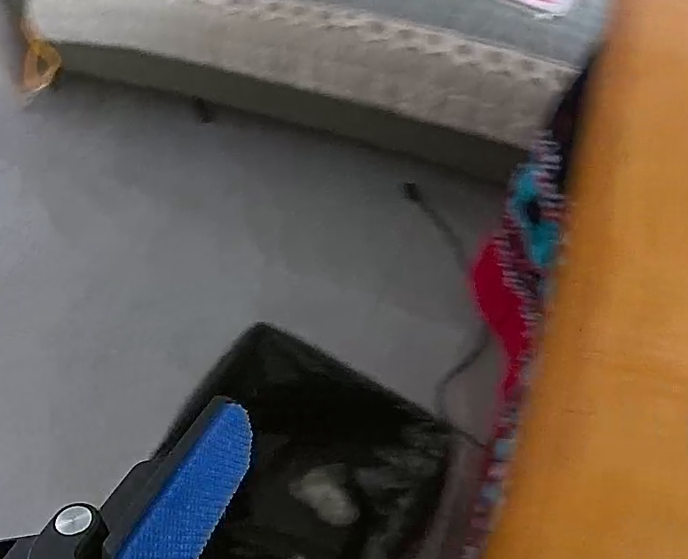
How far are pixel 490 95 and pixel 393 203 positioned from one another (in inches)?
16.14

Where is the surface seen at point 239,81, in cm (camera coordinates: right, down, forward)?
(-22.2, -38.4, 103.3)

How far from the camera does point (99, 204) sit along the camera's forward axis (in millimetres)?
1250

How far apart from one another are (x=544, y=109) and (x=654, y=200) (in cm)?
56.8

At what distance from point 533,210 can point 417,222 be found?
1.650 feet

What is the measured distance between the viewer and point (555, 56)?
2.399 feet

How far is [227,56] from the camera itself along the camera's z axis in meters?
0.97

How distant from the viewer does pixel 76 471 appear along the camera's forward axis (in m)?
0.90

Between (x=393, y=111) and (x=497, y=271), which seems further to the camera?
(x=393, y=111)

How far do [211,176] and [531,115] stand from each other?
30.17 inches

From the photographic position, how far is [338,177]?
1.21 meters

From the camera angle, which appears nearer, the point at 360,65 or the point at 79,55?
the point at 360,65

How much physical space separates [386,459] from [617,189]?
52.9cm

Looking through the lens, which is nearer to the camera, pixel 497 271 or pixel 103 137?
pixel 497 271

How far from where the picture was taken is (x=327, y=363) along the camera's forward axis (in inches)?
28.69

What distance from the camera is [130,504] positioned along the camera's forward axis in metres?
0.08

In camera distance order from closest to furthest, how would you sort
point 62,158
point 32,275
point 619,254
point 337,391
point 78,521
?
point 78,521
point 619,254
point 337,391
point 32,275
point 62,158

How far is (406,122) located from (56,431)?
2.889ft

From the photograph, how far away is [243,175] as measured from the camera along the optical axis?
4.076 feet

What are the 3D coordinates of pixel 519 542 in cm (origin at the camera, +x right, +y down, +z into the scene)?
(5.7, 9.3, 16.9)

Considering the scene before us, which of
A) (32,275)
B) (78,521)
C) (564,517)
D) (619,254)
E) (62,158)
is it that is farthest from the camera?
(62,158)

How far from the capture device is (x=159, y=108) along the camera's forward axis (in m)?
1.41

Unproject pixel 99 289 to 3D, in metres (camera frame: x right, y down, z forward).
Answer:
(-0.537, 0.024, 1.113)
